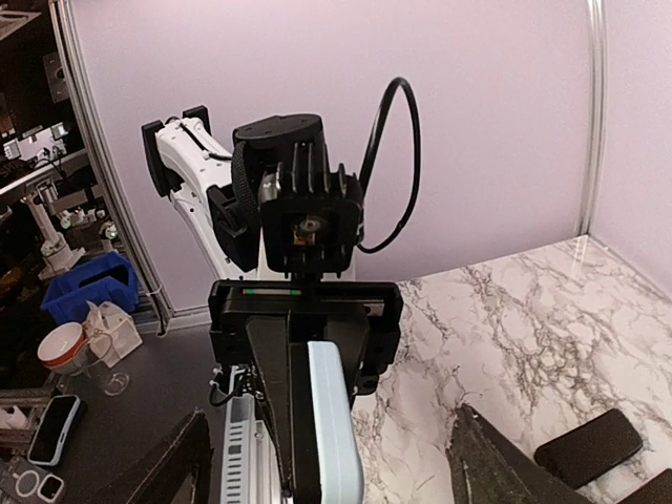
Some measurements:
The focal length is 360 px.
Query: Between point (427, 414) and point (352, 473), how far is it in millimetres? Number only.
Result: 411
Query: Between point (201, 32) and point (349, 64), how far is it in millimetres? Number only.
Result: 257
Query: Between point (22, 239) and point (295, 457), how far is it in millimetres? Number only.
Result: 3422
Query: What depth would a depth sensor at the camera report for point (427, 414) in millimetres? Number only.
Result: 444
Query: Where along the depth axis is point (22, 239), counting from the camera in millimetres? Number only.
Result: 2327
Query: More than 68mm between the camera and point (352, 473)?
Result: Yes.
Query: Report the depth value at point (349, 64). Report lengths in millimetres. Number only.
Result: 562
